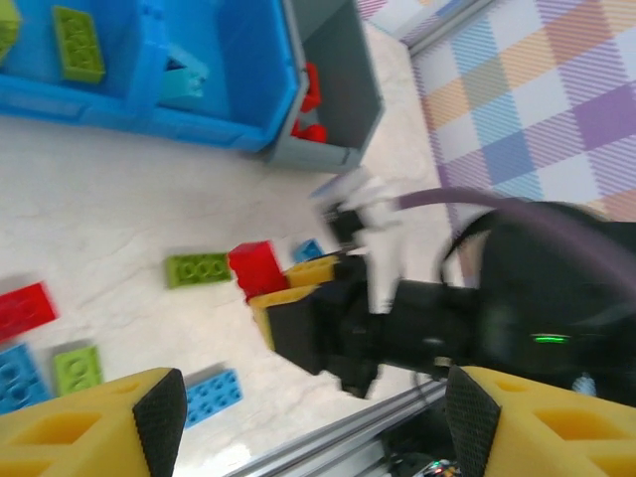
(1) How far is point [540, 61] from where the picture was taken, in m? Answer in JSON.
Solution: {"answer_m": 0.752}
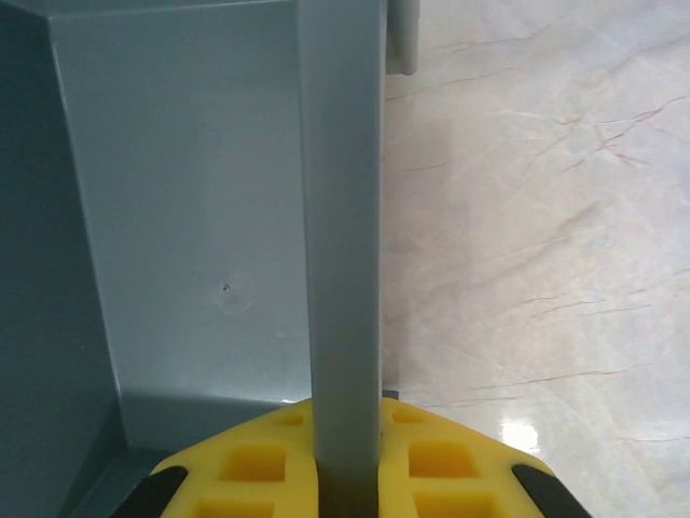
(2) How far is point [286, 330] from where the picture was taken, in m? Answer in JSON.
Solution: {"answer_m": 0.184}
